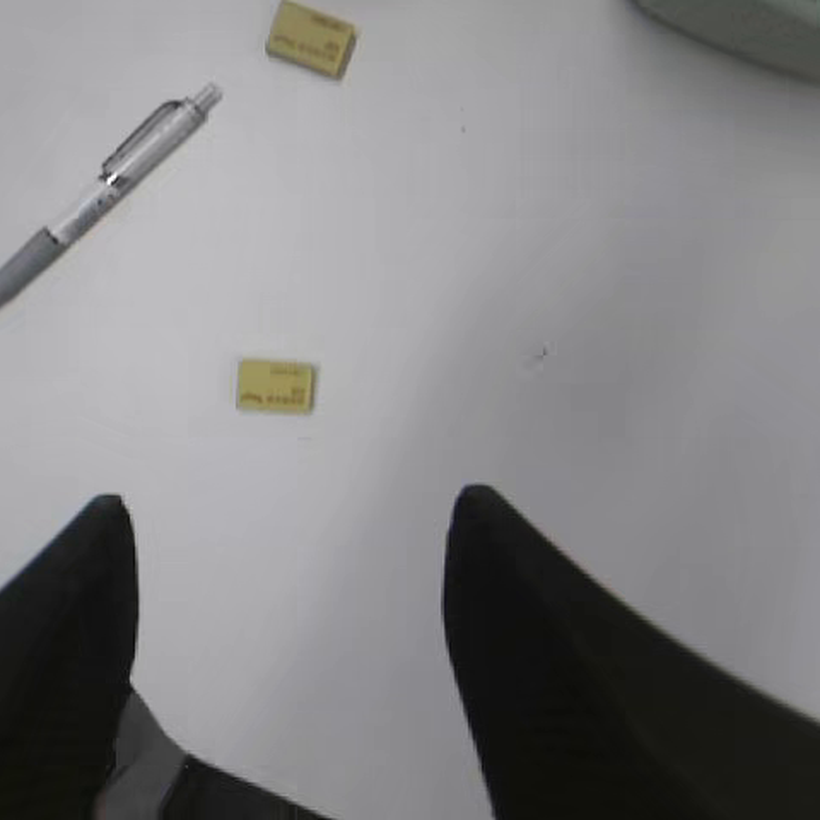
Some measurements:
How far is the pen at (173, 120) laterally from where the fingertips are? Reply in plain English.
It's 0.044 m left.

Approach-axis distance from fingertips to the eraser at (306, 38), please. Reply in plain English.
The eraser at (306, 38) is 0.268 m ahead.

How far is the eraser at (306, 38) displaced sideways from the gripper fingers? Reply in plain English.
0.011 m right, approximately.

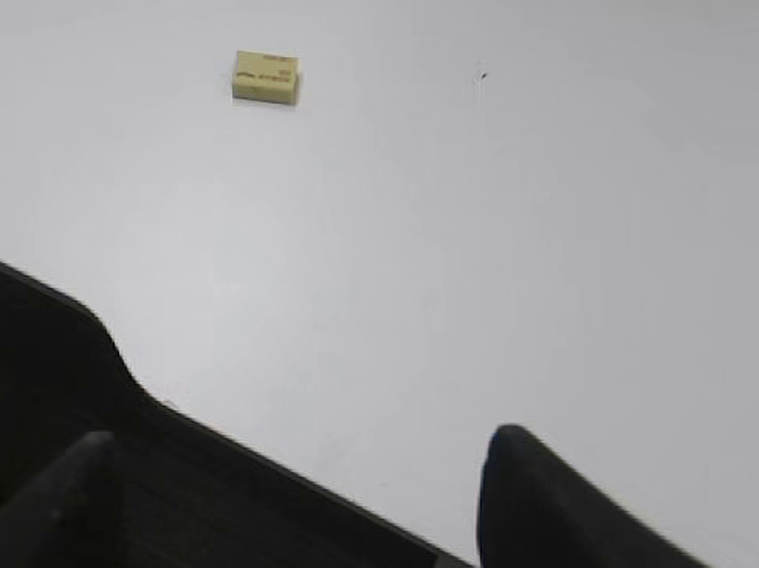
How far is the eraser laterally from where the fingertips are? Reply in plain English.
It's 0.015 m left.

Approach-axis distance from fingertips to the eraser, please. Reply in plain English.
The eraser is 0.298 m ahead.

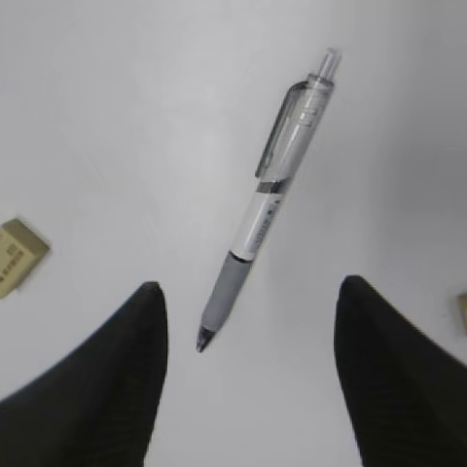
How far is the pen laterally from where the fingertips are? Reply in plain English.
It's 0.024 m right.

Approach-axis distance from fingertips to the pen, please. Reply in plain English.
The pen is 0.095 m ahead.

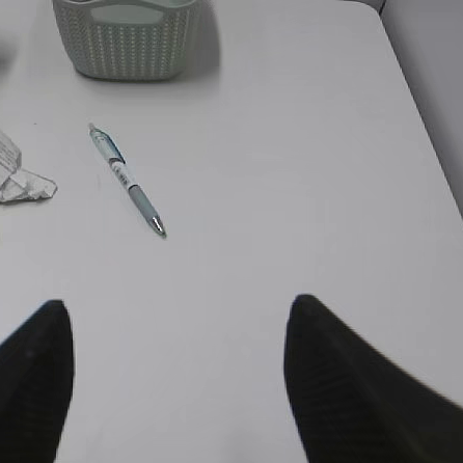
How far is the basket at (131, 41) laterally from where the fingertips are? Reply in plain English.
It's 0.041 m left.

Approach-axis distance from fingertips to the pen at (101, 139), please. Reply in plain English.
The pen at (101, 139) is 0.374 m ahead.

